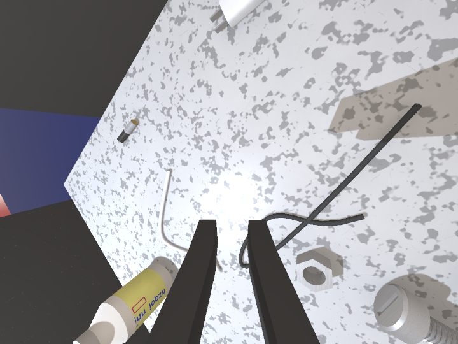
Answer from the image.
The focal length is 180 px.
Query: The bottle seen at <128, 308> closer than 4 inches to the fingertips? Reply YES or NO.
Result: NO
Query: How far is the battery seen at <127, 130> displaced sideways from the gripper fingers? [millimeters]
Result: left 154 millimeters
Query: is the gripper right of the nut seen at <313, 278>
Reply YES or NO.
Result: NO
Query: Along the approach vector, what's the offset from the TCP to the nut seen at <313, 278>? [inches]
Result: 1.4 inches
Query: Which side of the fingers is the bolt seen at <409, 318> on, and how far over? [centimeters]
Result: right 13.5 centimeters
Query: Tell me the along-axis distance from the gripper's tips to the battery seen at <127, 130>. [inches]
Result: 7.3 inches
